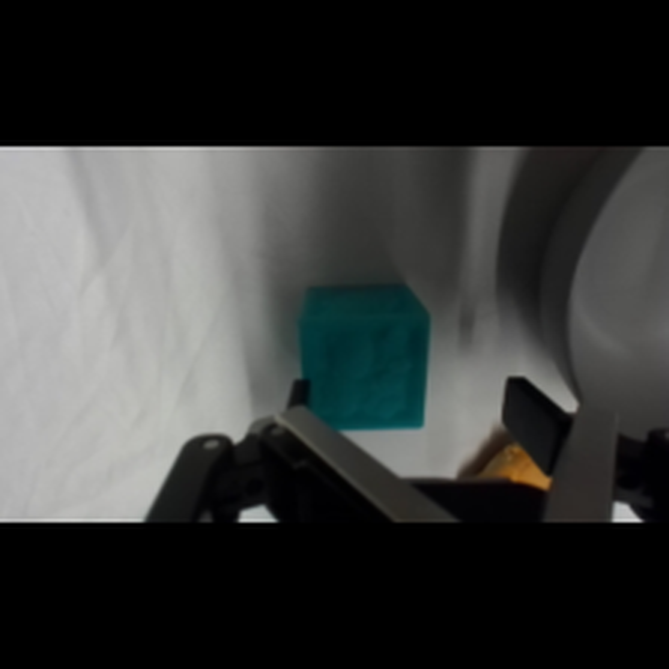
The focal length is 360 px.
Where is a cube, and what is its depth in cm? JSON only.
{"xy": [365, 359], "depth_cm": 15.7}
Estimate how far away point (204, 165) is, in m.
0.175
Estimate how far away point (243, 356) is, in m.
0.210
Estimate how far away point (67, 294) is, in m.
0.197
